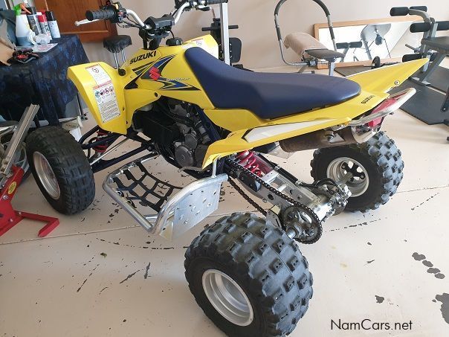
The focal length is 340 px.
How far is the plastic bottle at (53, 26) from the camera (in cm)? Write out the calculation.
Edge pixels: (48, 10), (57, 38)
True span ≈ 24.3 cm
Apparent span = √((57 - 48)² + (38 - 10)²) = 29 px
Distance = focal length · true span / apparent span = 340 · 24.3 / 29 = 284.9 cm
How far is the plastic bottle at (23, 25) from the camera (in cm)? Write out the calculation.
Edge pixels: (17, 4), (27, 47)
True span ≈ 33.1 cm
Apparent span = √((27 - 17)² + (47 - 4)²) = 44 px
Distance = focal length · true span / apparent span = 340 · 33.1 / 44 = 255.8 cm
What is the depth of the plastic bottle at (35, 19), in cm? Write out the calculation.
Edge pixels: (28, 6), (37, 34)
True span ≈ 23.5 cm
Apparent span = √((37 - 28)² + (34 - 6)²) = 29 px
Distance = focal length · true span / apparent span = 340 · 23.5 / 29 = 275.5 cm
